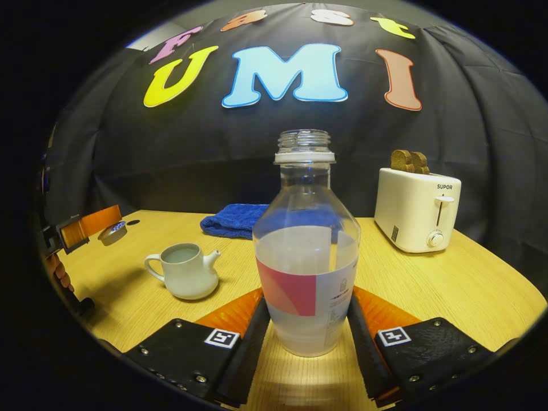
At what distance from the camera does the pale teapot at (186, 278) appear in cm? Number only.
18
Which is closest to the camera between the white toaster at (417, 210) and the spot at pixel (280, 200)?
spot at pixel (280, 200)
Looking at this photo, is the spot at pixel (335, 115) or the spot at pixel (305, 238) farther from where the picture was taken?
spot at pixel (335, 115)
